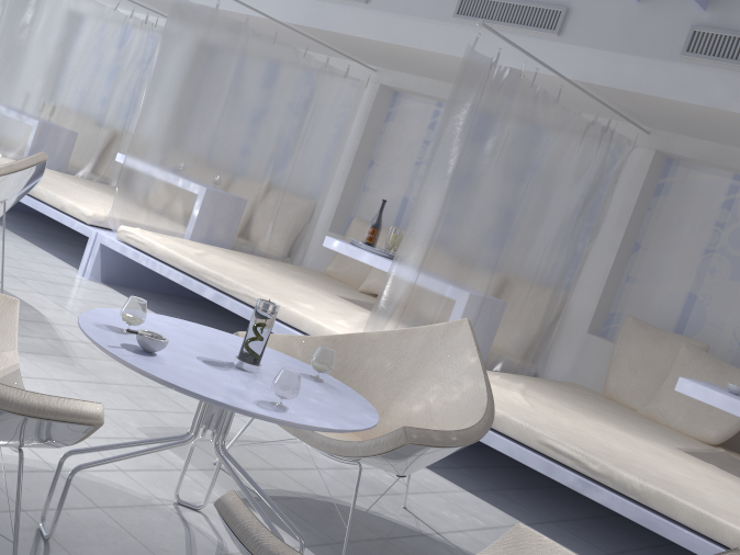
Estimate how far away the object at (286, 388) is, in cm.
228.7
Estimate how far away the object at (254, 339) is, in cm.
256.5
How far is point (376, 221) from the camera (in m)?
5.87
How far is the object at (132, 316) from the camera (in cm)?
251.4
